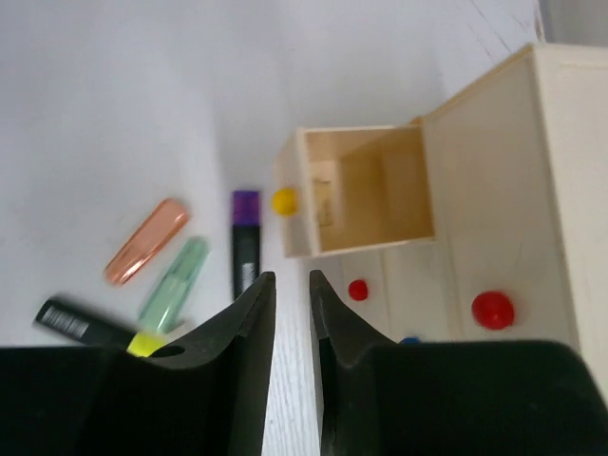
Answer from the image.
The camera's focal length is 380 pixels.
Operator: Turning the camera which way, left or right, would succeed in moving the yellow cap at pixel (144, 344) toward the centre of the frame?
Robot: left
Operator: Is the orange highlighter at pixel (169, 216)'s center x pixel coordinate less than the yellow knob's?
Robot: yes
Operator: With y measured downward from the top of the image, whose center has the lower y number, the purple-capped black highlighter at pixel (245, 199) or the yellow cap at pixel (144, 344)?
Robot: the purple-capped black highlighter
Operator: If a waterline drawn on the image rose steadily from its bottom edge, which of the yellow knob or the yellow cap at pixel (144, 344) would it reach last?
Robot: the yellow knob
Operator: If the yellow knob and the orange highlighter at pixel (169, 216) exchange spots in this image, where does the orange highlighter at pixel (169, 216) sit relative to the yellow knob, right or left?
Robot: right
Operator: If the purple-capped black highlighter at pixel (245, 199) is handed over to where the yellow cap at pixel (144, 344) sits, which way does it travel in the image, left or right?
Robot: left
